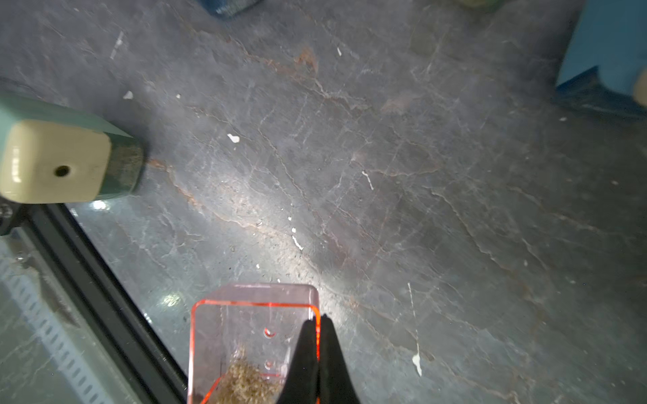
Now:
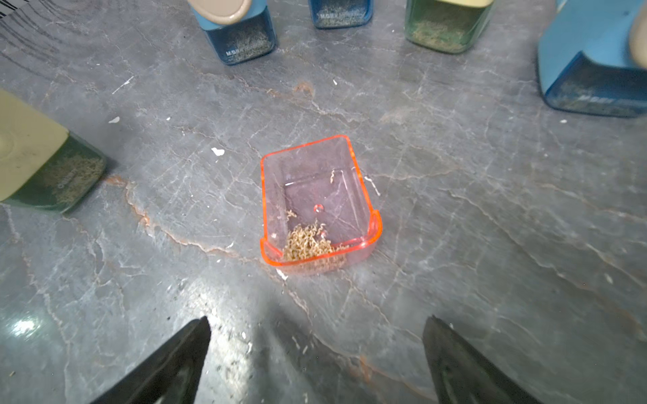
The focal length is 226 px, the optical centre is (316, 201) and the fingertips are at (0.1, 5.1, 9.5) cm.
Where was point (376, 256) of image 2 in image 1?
[365, 237]
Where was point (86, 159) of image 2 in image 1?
[126, 147]
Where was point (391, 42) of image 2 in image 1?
out of view
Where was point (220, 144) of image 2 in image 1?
[234, 130]
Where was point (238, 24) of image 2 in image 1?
out of view
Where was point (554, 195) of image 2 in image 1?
[516, 198]
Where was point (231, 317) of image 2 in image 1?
[269, 270]
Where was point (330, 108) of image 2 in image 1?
[333, 90]
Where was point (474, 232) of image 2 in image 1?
[441, 225]
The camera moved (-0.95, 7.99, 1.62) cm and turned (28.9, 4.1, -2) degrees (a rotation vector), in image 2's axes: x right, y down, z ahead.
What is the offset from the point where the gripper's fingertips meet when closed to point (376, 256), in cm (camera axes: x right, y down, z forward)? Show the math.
Match in image 1: (365, 237)
Lens distortion: small
Without the rotation = (365, 237) rotated by (-28.9, -4.1, 2) degrees = (354, 378)
Disparity in y = 378 - 256 = 122 px
Pixels from centre = 378 - 201 = 177 px
Depth = (focal length × move down - pixels from centre × move ahead) / disparity = (226 × 7.99 - 177 × 1.62) / 122 = (1805.74 - 286.74) / 122 = 1519 / 122 = 12.5 cm
Right of the camera ≈ 3.3 cm
Down from the camera ≈ 2.8 cm
Offset = (right, down, depth) - fingertips = (3.3, 2.8, 12.5) - (0.1, 5.1, 9.5) = (3.2, -2.3, 3.0) cm
Between the fingers? no
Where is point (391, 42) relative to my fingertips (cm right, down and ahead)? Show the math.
Match in image 1: out of view, so can't triangulate
Depth by eye ≈ 18.9 cm
Right of the camera ≈ 6.2 cm
Down from the camera ≈ -12.4 cm
Offset = (right, down, depth) - fingertips = (6.2, -12.4, 18.9) - (0.1, 5.1, 9.5) = (6.1, -17.5, 9.4) cm
Between the fingers? no
